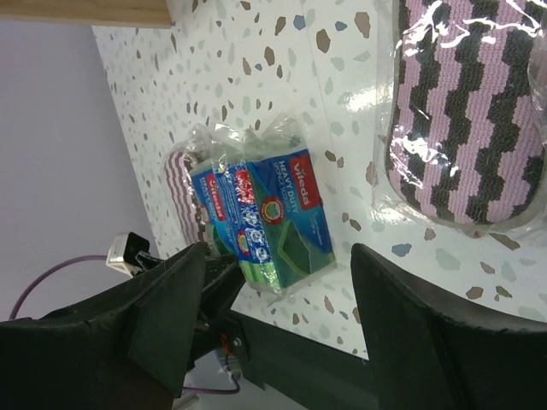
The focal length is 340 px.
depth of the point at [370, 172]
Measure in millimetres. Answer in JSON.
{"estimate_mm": 280}
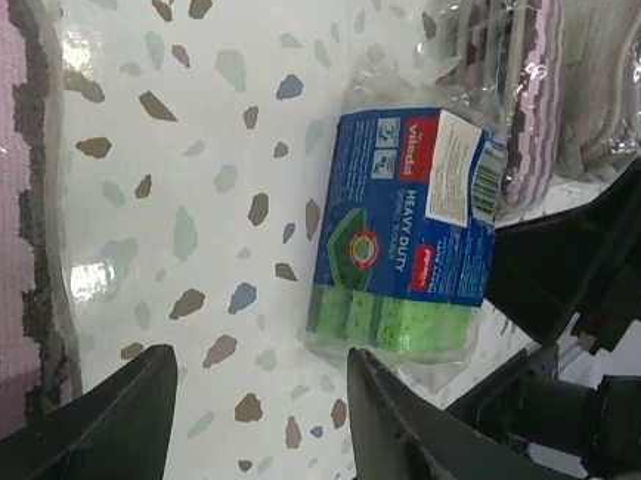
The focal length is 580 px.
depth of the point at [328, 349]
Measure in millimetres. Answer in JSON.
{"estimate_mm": 313}
